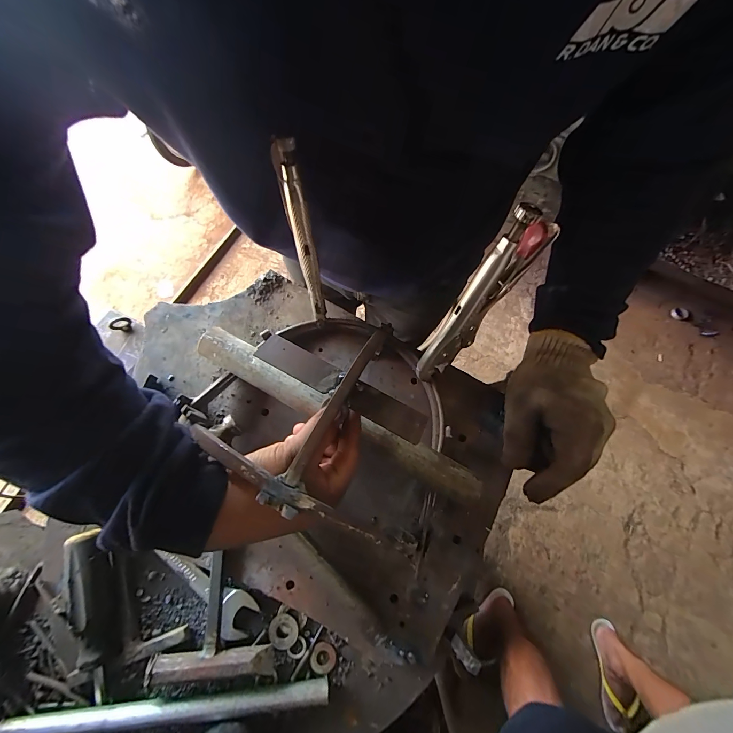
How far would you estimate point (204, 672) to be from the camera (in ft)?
0.88

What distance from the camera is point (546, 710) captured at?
0.61m

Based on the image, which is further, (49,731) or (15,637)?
(15,637)

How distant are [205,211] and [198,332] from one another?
1.32 meters

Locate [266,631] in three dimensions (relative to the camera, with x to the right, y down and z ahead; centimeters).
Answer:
(-9.2, 24.4, 30.4)

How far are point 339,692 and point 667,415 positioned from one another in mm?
1563

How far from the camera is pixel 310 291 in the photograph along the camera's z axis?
297 millimetres

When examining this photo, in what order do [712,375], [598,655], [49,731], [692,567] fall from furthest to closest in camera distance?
1. [712,375]
2. [692,567]
3. [598,655]
4. [49,731]

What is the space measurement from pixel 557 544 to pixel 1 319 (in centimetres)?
138.0

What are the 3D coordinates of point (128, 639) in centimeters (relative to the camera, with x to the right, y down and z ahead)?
(-20.7, 23.8, 28.8)

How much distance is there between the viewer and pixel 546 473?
0.29 meters

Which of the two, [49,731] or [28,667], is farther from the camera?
[28,667]

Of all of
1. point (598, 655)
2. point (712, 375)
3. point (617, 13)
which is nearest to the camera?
point (617, 13)

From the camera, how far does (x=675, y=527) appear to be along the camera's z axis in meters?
1.14

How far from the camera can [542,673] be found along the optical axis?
675 mm

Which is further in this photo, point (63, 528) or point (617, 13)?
point (63, 528)

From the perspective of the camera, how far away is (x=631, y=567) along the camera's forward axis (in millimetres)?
1075

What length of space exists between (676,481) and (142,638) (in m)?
1.58

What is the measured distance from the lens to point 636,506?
1.15 meters

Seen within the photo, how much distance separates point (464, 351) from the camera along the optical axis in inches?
50.61

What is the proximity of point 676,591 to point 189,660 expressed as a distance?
147.6 cm

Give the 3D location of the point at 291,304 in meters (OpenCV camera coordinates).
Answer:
(-0.085, -0.070, 0.375)

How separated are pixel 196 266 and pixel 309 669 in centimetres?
135.8
